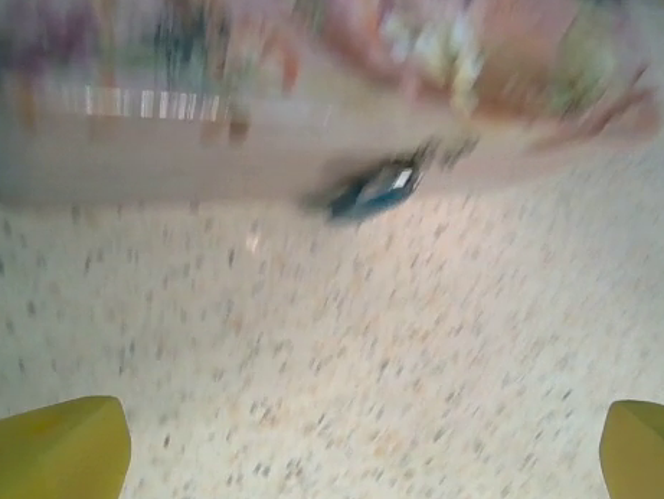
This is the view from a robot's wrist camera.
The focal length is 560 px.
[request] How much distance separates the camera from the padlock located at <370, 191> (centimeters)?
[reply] The depth is 19.3 cm.
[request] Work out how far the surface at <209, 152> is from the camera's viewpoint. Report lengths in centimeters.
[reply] 14.0 cm from the camera.
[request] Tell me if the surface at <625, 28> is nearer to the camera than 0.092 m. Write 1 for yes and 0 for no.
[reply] 0
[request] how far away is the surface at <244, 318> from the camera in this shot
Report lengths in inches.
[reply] It's about 8.1 in away.
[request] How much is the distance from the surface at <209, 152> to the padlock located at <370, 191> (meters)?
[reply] Best guess: 0.069 m.
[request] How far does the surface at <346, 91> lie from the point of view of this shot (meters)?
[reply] I'd say 0.143 m.
